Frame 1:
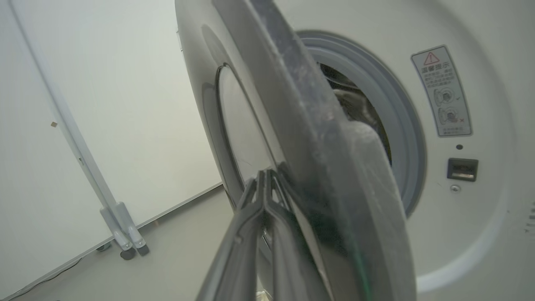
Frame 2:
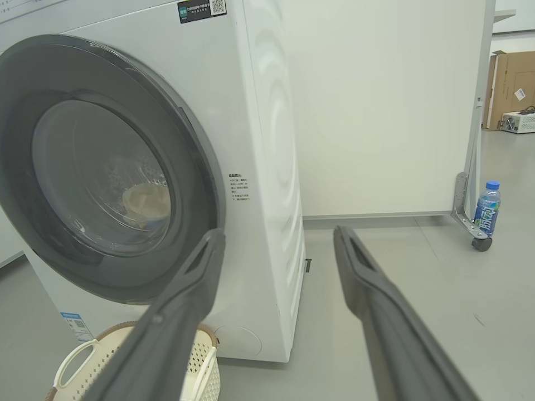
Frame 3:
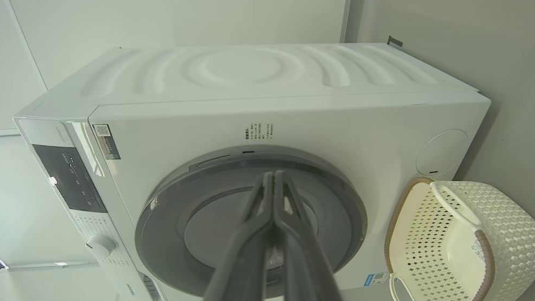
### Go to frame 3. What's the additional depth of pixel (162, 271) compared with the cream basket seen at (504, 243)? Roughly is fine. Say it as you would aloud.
Twenty-one centimetres

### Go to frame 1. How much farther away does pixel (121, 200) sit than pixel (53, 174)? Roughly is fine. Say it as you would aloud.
Eighteen centimetres

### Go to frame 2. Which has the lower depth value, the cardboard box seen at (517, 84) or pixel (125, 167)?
Pixel (125, 167)

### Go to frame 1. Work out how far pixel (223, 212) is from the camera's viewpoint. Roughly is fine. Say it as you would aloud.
One hundred seven centimetres

